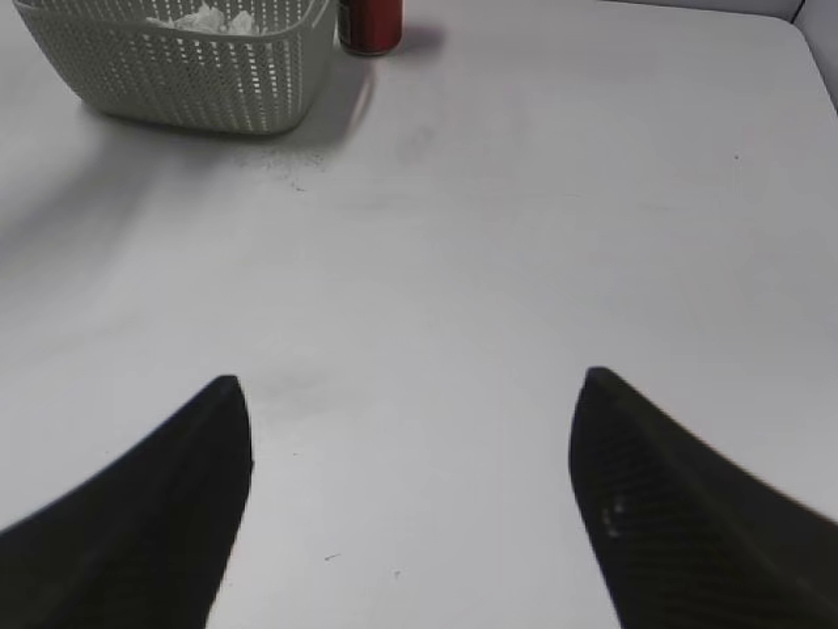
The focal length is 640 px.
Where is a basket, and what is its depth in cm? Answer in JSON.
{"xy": [197, 74], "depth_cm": 41.0}
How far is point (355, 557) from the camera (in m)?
0.296
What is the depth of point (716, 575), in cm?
7.1
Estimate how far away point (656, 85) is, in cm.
48.9
